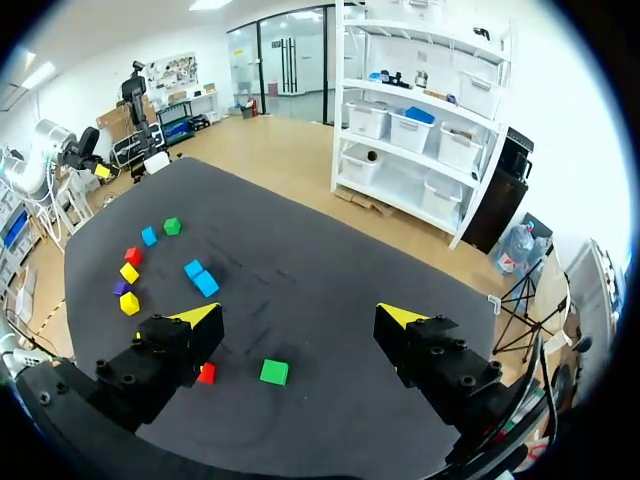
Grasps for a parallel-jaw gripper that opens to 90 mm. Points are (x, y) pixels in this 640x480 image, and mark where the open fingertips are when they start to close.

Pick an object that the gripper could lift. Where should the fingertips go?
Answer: [[192, 289], [213, 272]]

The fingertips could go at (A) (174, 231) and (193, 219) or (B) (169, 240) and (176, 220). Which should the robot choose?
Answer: B

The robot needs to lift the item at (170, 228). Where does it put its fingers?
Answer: [[164, 235], [183, 223]]

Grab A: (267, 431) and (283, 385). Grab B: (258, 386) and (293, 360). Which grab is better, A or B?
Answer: B

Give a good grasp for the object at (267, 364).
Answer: [[258, 369], [296, 378]]

